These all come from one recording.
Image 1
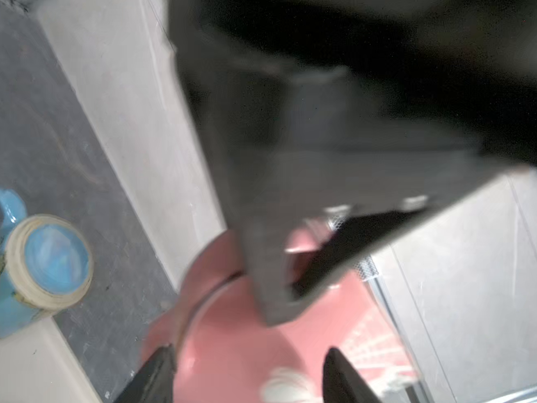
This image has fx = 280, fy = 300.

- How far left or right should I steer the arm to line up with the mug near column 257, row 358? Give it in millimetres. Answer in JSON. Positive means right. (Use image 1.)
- {"right_mm": 4}
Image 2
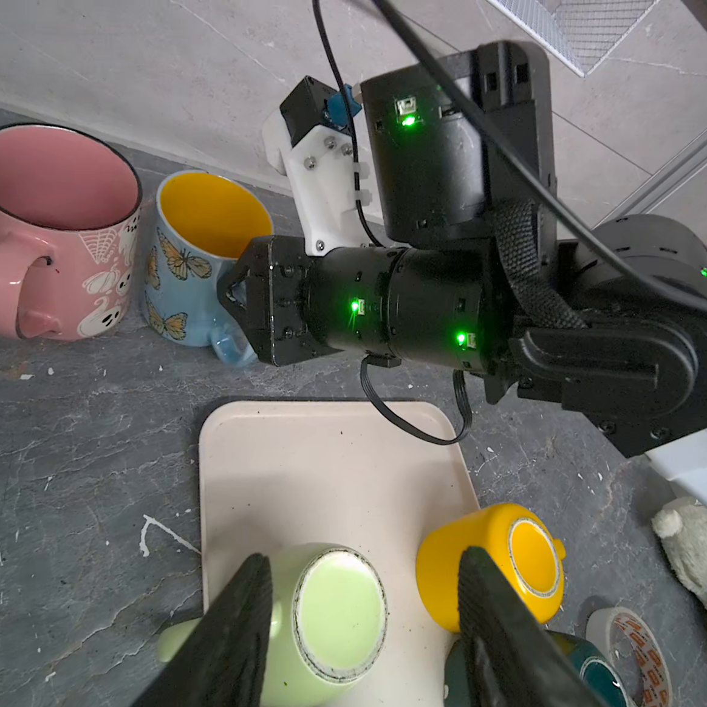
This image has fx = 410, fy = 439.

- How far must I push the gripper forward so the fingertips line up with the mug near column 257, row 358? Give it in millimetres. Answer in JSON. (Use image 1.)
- {"value_mm": 13}
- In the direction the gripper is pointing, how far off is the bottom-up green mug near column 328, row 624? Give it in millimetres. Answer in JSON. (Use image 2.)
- {"value_mm": 66}
